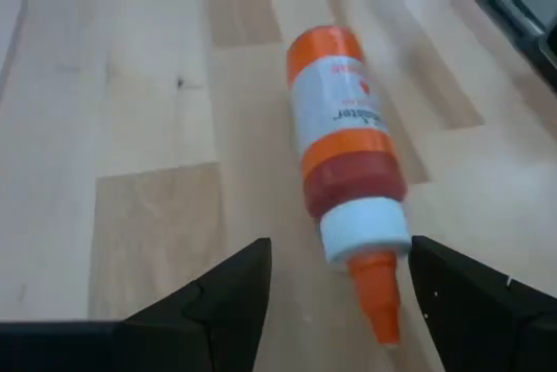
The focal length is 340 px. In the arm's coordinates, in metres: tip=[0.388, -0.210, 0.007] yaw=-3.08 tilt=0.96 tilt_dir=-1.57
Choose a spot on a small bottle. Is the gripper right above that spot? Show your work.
Small bottle: pixel (355, 187)
Going straight down, the gripper lands at: (345, 250)
Gap right in the image ≈ 0.000 m
Gap up in the image ≈ 0.010 m
Image right, in the arm's axes = (cos(yaw), sin(yaw)) = (cos(-3.08), sin(-3.08)) = (-0.998, -0.062)
Image up, in the arm's axes = (-sin(yaw), cos(yaw)) = (0.062, -0.998)
Move = gap right · image right + gap up · image up = 0.000 · (-0.998, -0.062) + 0.010 · (0.062, -0.998) = (0.001, -0.010) m
Target = tip + move = (0.388, -0.210) + (0.001, -0.010) = (0.389, -0.220) m
Length of the move = √(0.001² + (-0.010)²) = 0.010 m
Lined up (within 0.02 m)? 0.010 < 0.02, so yes
